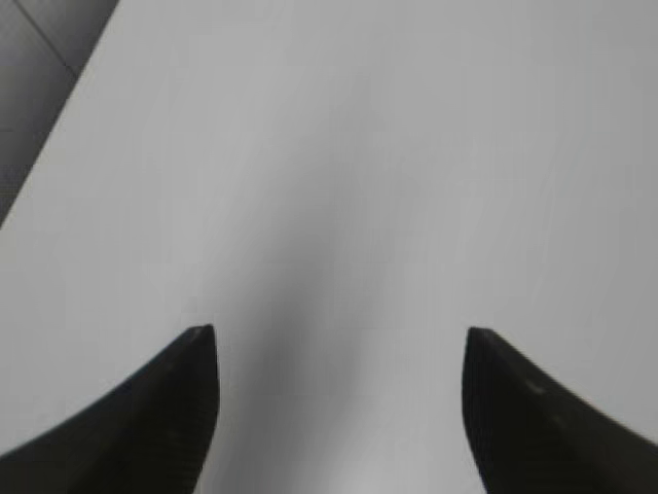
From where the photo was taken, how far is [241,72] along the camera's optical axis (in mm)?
367

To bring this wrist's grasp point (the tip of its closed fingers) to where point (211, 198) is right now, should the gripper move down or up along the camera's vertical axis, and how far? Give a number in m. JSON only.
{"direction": "up", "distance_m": 0.053}

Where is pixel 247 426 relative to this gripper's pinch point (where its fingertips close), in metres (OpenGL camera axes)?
(-0.051, -0.084, -0.180)

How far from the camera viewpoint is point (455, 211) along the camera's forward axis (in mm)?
339

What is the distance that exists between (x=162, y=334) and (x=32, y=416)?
0.09 m

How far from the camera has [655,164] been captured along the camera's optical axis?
350 millimetres

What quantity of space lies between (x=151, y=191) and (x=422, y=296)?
192mm

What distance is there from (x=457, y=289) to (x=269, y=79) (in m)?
0.20

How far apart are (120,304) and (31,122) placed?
0.667 feet

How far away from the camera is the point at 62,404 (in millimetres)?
303

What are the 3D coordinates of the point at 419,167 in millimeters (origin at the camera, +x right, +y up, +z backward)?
(62, 43, -348)

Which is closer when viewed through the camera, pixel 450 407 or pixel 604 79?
pixel 450 407

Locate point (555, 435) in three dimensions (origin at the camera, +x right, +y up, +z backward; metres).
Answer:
(0.033, -0.030, -0.075)

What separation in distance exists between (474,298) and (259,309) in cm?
13.7

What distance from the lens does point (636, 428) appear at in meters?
0.30

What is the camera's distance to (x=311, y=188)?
343 millimetres

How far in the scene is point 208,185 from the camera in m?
0.34

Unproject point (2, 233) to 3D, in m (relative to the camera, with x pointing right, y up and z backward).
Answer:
(-0.212, -0.002, -0.331)

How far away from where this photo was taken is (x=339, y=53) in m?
0.37

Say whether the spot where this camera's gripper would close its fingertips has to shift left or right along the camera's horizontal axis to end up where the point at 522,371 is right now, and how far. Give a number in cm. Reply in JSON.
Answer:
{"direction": "right", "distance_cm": 3.4}

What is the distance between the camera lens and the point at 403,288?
0.32 m

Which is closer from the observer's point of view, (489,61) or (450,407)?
(450,407)

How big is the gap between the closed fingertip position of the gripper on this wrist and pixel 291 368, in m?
0.20

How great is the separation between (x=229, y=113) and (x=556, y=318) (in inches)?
10.08

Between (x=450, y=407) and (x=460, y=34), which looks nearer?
(x=450, y=407)
